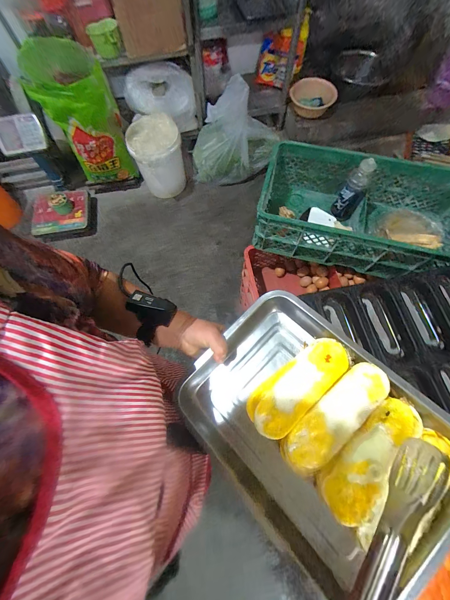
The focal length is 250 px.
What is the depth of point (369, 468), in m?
0.291
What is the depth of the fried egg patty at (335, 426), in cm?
31.2
